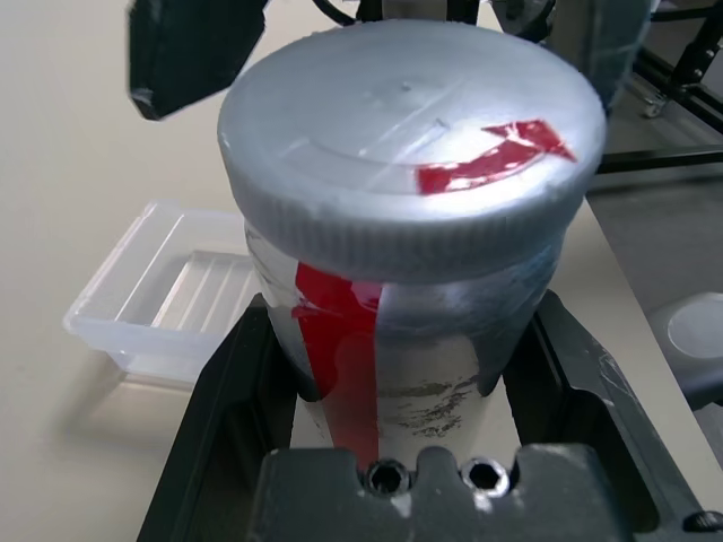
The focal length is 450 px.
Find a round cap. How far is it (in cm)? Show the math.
Pixel: (398, 151)
Edges: (221, 151), (601, 151)
Size in the image = 601 - 221 = 380 px
Real size ≈ 5.1 cm
Distance = focal length * real size / size in the image = 450 * 5.1 / 380 = 6.0 cm
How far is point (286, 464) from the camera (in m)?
0.061
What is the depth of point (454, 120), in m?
0.061
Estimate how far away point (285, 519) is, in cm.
5.4
